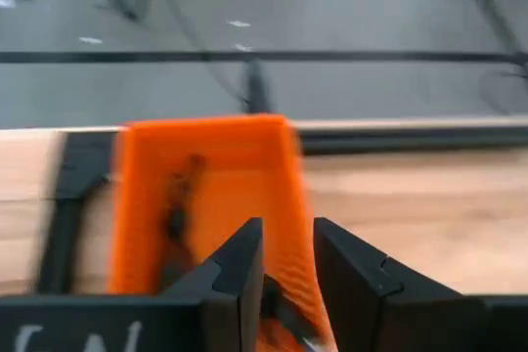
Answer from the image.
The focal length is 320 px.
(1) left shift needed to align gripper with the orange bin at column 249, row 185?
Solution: yes
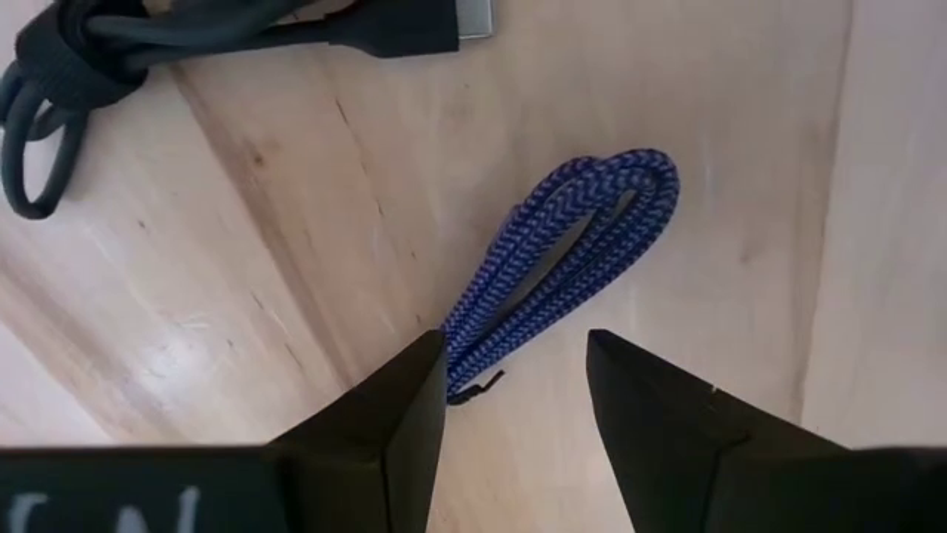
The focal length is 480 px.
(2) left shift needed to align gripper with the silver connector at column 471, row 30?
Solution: yes
